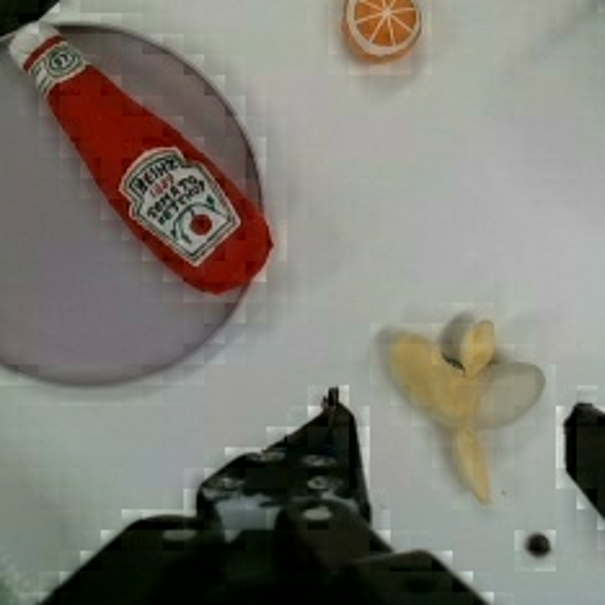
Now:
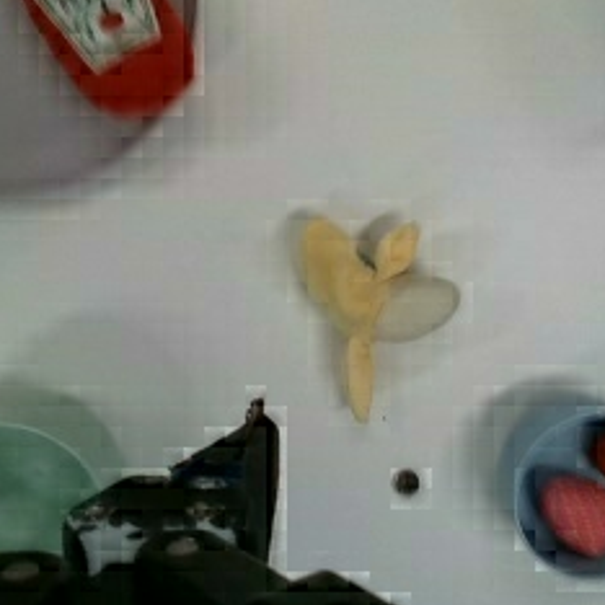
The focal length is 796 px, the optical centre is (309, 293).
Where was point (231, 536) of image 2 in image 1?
on the gripper
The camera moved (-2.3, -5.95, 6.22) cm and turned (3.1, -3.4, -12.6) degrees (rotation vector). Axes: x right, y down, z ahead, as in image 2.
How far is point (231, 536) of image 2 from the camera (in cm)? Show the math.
Match in image 1: it moves with the camera, so can't triangulate
Estimated depth ≈ 10.9 cm
